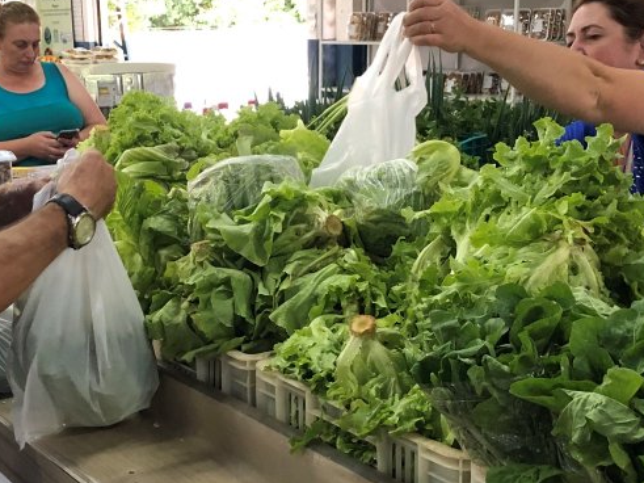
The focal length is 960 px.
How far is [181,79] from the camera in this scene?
1493cm

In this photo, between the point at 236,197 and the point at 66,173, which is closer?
the point at 66,173

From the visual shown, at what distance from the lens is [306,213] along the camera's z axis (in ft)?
6.77

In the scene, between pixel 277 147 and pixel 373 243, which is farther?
pixel 277 147

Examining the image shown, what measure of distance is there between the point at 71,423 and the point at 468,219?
0.94m

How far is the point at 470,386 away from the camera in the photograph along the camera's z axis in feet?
4.28

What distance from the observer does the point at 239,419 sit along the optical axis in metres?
1.86

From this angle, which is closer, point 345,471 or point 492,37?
point 345,471

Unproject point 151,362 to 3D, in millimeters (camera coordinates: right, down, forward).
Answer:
(-372, 264, 2062)

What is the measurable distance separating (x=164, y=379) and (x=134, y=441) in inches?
6.4

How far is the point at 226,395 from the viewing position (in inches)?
77.1

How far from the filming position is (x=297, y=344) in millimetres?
1765

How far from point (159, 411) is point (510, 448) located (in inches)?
40.5

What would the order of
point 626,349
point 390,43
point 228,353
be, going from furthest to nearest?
point 390,43 > point 228,353 > point 626,349

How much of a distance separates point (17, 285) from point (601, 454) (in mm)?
897

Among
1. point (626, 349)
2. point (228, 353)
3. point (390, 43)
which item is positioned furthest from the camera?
point (390, 43)

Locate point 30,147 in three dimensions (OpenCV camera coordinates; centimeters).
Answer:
(-132, -43, 431)

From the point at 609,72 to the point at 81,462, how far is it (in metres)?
1.46

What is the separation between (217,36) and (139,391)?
1459 cm

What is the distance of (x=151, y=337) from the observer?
2047 millimetres

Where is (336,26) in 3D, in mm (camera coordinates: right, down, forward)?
(145, -2284, 10404)

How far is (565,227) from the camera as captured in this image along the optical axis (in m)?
1.56

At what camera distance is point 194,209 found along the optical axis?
219 cm
